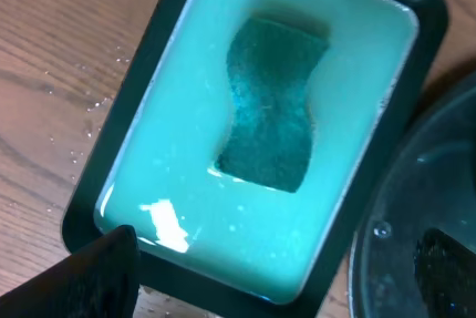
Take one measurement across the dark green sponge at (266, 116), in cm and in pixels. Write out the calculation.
Physical size ≈ 11.4 cm
Endpoints: (256, 183), (282, 24)
Size in pixels = sqrt((282 - 256)^2 + (183 - 24)^2) = 161 px
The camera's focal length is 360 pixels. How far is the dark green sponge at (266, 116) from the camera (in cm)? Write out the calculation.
Distance = focal length * physical size / size in pixels = 360 * 11.4 / 161 = 25.5 cm
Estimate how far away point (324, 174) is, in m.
0.284
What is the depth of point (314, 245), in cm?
28.7
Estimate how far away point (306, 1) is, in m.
0.275
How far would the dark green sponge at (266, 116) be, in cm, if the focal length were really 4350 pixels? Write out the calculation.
Distance = focal length * physical size / size in pixels = 4350 * 11.4 / 161 = 308.0 cm
